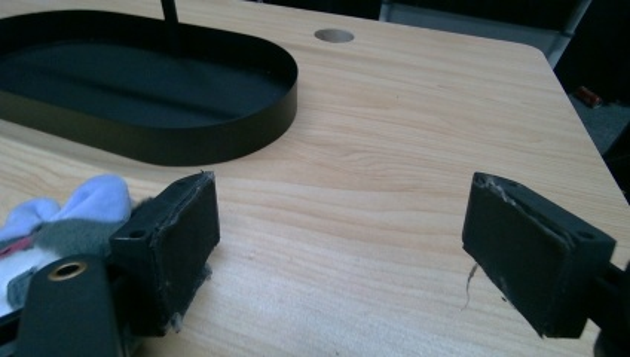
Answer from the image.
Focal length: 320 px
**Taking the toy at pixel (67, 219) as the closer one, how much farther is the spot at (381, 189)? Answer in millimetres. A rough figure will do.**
85

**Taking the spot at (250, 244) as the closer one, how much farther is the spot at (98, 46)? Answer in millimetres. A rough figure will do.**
165

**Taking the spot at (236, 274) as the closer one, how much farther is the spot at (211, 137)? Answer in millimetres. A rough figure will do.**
43

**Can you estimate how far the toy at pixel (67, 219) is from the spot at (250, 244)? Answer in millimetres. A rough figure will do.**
77

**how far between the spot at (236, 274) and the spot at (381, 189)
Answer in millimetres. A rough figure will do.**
98

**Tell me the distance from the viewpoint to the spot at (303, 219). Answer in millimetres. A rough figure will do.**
179

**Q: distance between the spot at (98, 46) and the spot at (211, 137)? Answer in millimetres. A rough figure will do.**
237

